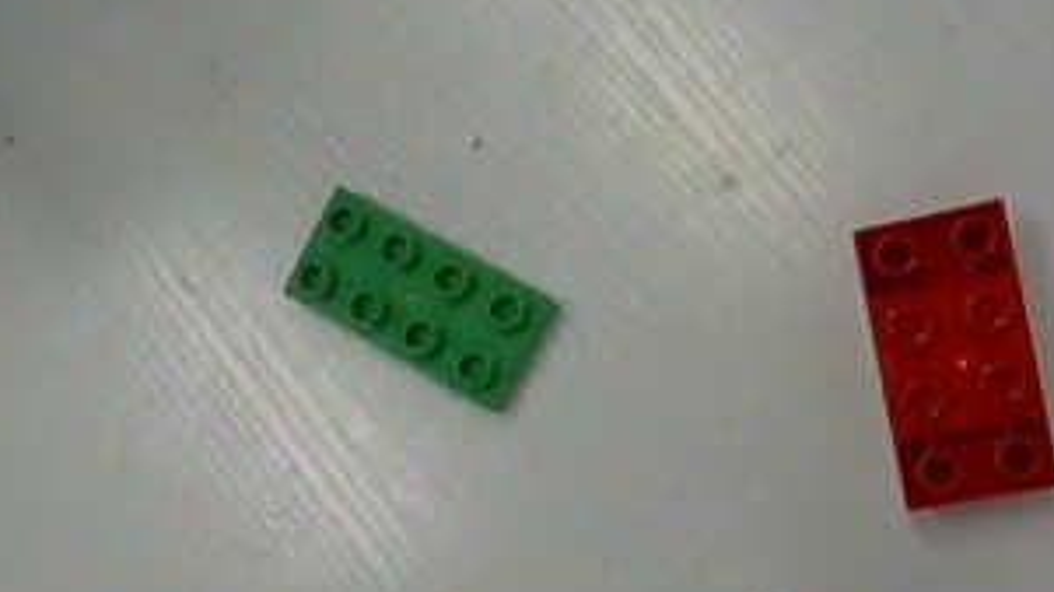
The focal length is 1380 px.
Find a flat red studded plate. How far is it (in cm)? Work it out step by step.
Position in the image: (950, 355)
Endpoints: (929, 215), (985, 504)
Apparent size = sqrt((985 - 929)^2 + (504 - 215)^2) = 294 px
Physical size ≈ 6.4 cm
Depth = focal length * physical size / apparent size = 1380 * 6.4 / 294 = 30.0 cm
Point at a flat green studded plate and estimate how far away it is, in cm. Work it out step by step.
Position in the image: (421, 296)
Endpoints: (310, 239), (535, 361)
Apparent size = sqrt((535 - 310)^2 + (361 - 239)^2) = 256 px
Physical size ≈ 6.6 cm
Depth = focal length * physical size / apparent size = 1380 * 6.6 / 256 = 35.6 cm
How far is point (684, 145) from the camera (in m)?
0.332
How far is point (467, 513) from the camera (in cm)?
34.9
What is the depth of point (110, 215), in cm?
38.1
